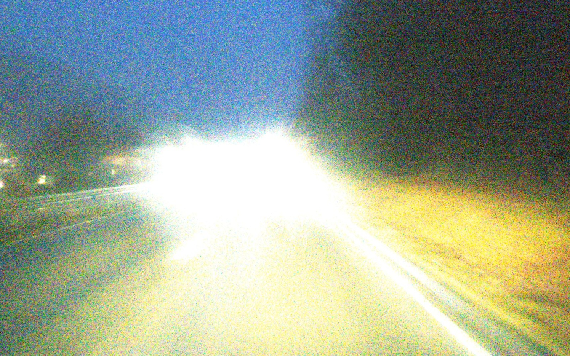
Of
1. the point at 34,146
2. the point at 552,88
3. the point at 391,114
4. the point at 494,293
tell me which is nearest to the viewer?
the point at 494,293

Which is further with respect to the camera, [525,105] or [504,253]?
[525,105]

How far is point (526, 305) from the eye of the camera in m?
6.51

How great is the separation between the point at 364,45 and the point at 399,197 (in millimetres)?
8441

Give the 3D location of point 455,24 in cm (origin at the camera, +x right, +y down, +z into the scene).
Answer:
(567, -484, 2022)

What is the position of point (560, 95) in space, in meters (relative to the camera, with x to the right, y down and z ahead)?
(6.63, -1.89, 14.64)

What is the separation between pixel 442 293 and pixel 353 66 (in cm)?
2545

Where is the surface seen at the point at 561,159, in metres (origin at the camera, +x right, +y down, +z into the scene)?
(6.58, -0.42, 14.51)

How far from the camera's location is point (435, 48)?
2392cm

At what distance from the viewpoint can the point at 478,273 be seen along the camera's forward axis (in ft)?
28.7

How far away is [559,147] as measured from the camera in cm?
1388

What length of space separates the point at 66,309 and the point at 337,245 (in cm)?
689

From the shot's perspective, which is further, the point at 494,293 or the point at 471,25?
the point at 471,25

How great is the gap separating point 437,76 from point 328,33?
198 inches

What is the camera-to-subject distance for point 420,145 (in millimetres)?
31473

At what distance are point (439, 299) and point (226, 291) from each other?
2.64 m

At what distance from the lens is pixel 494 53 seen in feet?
60.6

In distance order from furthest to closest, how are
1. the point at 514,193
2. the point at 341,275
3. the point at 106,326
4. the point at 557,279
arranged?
1. the point at 514,193
2. the point at 341,275
3. the point at 557,279
4. the point at 106,326

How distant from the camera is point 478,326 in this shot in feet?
20.6

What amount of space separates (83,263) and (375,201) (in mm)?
16420

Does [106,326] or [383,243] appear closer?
[106,326]

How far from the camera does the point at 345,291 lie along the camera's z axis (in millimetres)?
7639

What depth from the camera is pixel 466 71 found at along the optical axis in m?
21.4
